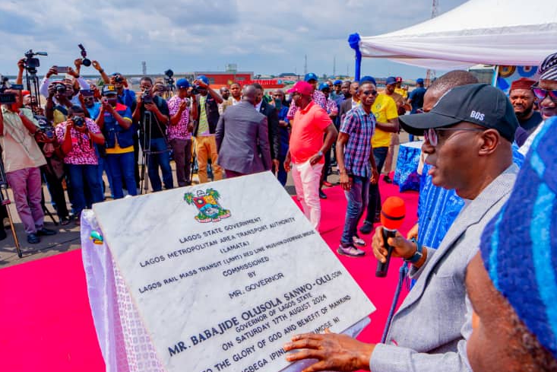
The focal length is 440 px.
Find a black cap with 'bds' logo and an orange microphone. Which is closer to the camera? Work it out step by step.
Black cap with 'bds' logo: at (467, 110), depth ≈ 103.4 cm
Orange microphone: at (390, 228), depth ≈ 122.3 cm
Comparison: 103.4 < 122.3
Closer to the camera: black cap with 'bds' logo
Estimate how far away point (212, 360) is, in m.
0.914
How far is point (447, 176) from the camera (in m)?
1.081
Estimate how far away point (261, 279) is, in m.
1.063
